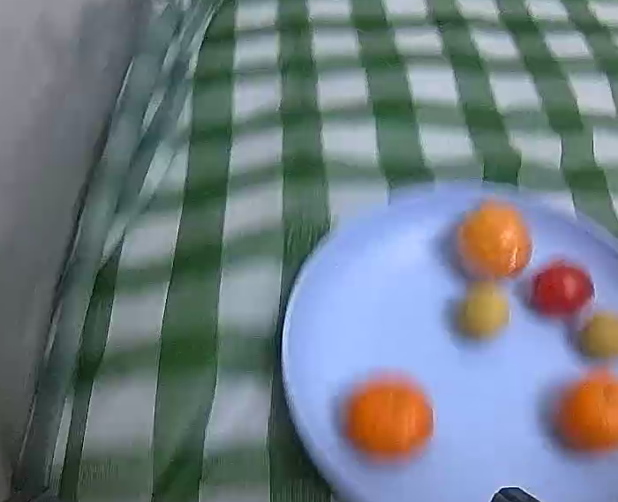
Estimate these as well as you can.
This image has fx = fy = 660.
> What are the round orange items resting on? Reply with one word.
Plate
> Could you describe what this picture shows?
A pale blue plate holding orange, yellow and red round items that look like fruit sits on a green and white checkered cloth, with a grey surface along the left side.
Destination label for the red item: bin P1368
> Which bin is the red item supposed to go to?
Bin P1368
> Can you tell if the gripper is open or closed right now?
Can't tell from this view
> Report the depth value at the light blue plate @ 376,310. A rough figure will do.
The light blue plate @ 376,310 sits about 315 mm away.
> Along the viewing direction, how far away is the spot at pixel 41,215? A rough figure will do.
289 mm or so.
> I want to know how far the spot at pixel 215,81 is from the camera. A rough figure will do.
Maybe 446 mm.
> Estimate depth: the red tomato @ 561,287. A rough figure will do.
About 308 mm from the camera.
